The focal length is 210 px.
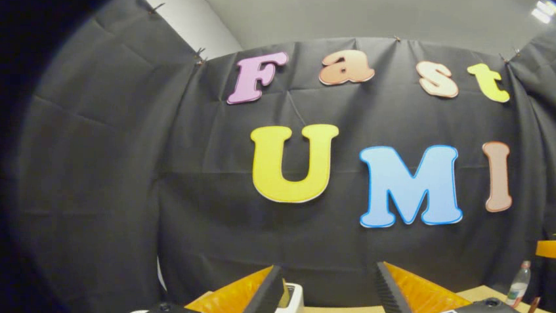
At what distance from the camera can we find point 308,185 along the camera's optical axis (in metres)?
0.746

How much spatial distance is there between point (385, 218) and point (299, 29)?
2276 mm

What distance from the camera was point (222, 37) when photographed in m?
1.902

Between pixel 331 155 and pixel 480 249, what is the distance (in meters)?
0.735

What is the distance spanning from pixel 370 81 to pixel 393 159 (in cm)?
42.0

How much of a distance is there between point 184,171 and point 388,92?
975 millimetres

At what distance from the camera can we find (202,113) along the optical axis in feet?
3.289

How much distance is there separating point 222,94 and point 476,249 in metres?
1.375

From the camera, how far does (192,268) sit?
30.56 inches

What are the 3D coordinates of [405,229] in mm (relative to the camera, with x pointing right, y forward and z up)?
(426, 575, -279)

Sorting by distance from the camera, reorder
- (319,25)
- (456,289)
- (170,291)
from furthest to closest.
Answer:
1. (319,25)
2. (170,291)
3. (456,289)

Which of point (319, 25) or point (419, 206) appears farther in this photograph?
point (319, 25)

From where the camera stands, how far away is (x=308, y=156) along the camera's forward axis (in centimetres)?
79.5

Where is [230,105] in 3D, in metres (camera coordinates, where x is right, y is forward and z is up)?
(-0.239, 0.977, 0.281)

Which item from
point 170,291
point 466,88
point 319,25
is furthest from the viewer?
point 319,25

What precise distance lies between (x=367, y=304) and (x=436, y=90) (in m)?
1.046

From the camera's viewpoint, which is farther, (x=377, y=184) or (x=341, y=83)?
(x=341, y=83)

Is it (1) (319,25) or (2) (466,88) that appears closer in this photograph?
(2) (466,88)

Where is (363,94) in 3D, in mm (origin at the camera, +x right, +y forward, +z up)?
(341, 786, 302)

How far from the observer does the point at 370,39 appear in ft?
2.971

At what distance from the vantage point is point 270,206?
767 millimetres

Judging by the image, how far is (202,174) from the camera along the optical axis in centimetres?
88.2

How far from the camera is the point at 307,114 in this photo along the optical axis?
85.3 centimetres
